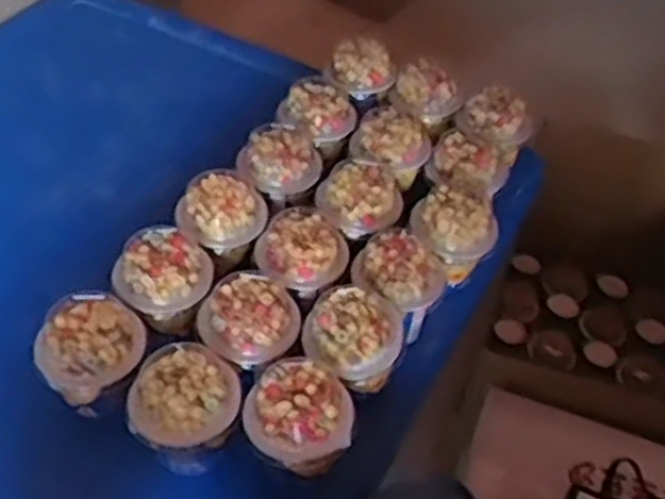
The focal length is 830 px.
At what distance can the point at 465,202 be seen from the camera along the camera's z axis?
25.29 inches

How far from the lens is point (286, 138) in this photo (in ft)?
2.259

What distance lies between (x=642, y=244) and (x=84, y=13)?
81.0 centimetres

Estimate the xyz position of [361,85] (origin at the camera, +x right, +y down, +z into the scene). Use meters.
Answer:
(0.027, -0.152, 0.771)

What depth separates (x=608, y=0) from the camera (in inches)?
83.59

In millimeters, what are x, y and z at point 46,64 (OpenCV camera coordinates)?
(-288, -187, 853)

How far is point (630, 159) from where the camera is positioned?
112.5 cm

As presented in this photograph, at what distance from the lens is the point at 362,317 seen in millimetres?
563

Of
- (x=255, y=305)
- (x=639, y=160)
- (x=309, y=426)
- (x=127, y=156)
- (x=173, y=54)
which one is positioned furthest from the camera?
(x=639, y=160)

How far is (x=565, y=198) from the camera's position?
3.898 ft

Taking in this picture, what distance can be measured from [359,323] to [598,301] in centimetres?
75.0

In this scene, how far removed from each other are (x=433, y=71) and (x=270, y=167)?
20.0 centimetres

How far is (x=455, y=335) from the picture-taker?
67.2 cm

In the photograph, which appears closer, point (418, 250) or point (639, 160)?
point (418, 250)

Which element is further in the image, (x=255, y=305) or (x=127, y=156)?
(x=127, y=156)

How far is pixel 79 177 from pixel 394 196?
11.33 inches

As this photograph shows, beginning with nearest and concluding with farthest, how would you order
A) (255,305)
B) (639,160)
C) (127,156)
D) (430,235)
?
(255,305) → (430,235) → (127,156) → (639,160)

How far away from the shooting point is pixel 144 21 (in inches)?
36.71

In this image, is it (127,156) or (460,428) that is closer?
(127,156)

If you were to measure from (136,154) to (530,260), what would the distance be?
2.238ft

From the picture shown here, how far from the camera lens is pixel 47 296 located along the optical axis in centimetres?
65.2

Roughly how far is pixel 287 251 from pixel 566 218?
2.334 ft

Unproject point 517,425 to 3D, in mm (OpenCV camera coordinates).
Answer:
(192, 182, 859)
